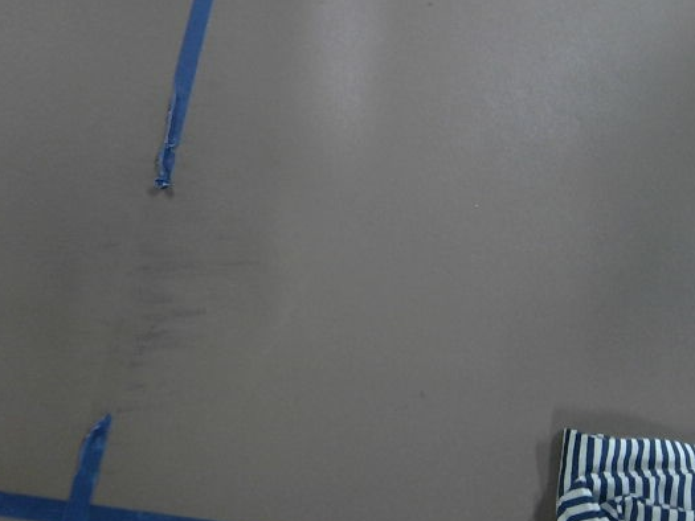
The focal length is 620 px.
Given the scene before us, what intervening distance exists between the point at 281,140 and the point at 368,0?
0.098 m

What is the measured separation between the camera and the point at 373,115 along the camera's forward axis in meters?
0.324

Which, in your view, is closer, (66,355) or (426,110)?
(66,355)

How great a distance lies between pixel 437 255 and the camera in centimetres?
31.2

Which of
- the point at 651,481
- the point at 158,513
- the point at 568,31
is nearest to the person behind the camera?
the point at 158,513

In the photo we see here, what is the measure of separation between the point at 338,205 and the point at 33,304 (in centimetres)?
14.9

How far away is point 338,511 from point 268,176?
0.161 metres

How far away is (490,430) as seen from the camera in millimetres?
297

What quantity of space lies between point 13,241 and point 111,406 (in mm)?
89

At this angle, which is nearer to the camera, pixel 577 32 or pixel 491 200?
pixel 491 200

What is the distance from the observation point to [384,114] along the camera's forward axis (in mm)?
325

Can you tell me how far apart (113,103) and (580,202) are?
0.813ft

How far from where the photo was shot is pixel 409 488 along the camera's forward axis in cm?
28.6

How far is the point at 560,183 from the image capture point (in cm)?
33.2

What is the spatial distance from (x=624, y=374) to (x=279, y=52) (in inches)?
9.58

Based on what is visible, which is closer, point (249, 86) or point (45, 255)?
point (45, 255)

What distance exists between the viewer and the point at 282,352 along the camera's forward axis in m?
0.290

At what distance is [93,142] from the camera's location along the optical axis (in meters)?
0.299

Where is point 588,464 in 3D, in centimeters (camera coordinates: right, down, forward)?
(11.4, 9.7, 29.5)

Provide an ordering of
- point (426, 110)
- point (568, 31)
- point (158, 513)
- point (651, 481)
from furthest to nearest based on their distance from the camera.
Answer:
point (568, 31) → point (426, 110) → point (651, 481) → point (158, 513)

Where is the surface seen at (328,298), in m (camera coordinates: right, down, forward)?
(-0.009, 0.018, 0.299)

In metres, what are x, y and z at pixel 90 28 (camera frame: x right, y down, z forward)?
(-0.131, -0.119, 0.311)

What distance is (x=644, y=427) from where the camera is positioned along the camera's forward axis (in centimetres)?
30.8
